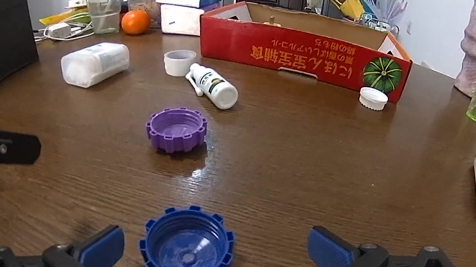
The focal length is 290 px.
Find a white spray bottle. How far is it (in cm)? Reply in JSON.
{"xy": [215, 86], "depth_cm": 30.2}
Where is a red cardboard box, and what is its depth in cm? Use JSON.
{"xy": [294, 51], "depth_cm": 38.3}
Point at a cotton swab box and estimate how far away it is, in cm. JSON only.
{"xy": [95, 64], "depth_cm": 33.7}
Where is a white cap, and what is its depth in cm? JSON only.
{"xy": [373, 99], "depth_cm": 33.0}
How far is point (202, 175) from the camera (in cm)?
22.9
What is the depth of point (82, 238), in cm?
17.5
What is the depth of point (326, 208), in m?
0.205
